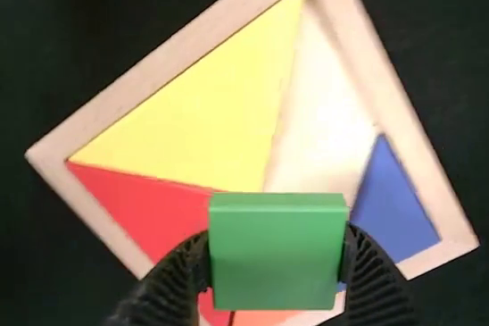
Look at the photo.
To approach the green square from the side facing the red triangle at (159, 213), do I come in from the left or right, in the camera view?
Left.
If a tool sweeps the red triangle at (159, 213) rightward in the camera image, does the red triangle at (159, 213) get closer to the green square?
Yes.
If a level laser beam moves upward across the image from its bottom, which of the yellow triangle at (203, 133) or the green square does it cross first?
The green square.
